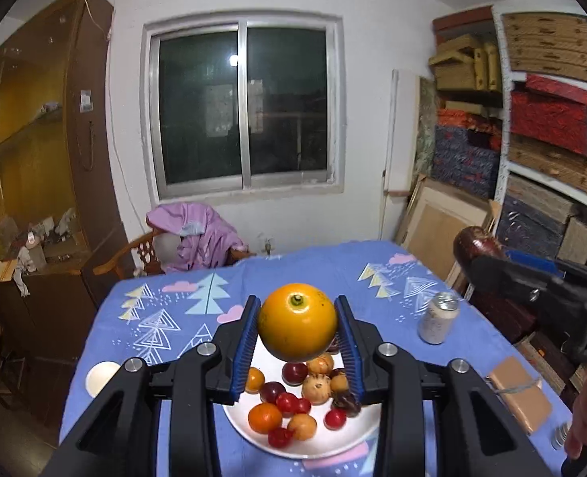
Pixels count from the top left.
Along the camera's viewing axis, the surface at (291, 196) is 57.5 in out.
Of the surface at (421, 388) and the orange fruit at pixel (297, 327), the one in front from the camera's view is the surface at (421, 388).
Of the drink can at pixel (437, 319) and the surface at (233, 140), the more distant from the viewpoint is the surface at (233, 140).
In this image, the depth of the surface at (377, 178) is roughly 59.7 in.
